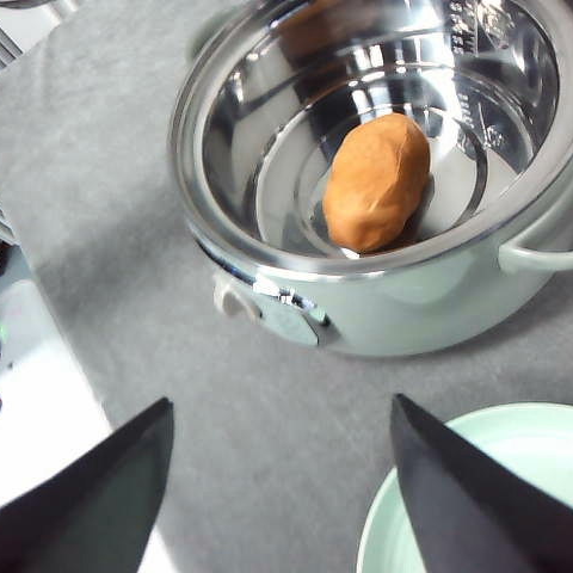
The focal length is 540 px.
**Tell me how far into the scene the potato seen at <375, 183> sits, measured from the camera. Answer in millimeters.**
approximately 315 millimeters

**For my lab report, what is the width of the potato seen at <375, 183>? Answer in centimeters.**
approximately 6.2 centimeters

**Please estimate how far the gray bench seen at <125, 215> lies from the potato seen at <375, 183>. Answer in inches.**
approximately 11.1 inches

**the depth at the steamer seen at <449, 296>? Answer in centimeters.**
approximately 27.7 centimeters

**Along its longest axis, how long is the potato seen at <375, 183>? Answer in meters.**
approximately 0.090 meters

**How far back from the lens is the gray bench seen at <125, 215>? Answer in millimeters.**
approximately 512 millimeters

